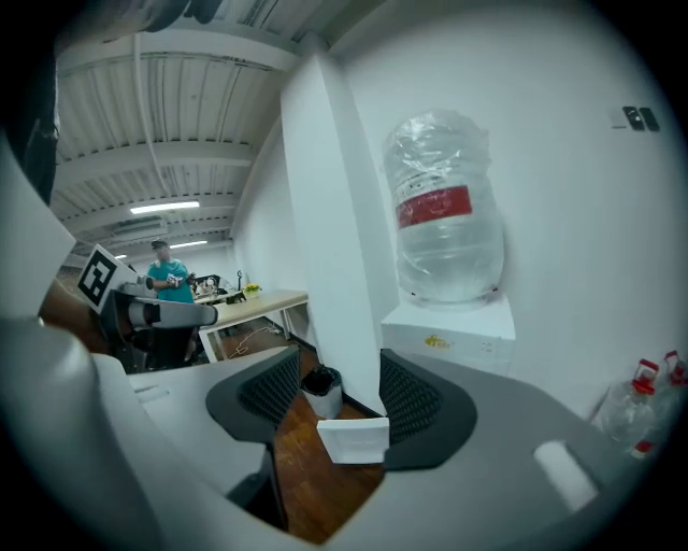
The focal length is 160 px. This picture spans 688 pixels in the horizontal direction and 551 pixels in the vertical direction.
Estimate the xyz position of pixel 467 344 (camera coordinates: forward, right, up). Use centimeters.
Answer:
(25.8, 23.9, -13.9)

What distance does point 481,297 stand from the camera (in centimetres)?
30.7

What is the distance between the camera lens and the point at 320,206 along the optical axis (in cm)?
77.3

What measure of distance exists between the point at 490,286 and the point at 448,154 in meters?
0.298

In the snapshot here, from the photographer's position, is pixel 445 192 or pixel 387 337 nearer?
pixel 445 192

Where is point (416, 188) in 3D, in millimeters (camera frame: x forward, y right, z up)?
(329, 164, 194)

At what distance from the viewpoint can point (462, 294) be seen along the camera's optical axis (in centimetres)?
32.3

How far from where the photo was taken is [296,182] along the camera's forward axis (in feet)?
2.956

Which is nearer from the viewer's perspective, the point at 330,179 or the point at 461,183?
the point at 461,183

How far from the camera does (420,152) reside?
30.1 cm

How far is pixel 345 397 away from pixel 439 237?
3.532 feet

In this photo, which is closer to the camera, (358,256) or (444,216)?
(444,216)

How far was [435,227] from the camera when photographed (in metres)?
0.316

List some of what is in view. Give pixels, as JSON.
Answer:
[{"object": "open door panel", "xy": [352, 439]}]

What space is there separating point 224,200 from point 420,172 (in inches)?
171.84

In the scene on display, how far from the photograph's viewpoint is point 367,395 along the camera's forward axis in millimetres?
774

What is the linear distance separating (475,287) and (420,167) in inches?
11.65

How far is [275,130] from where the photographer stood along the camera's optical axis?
1.371 m
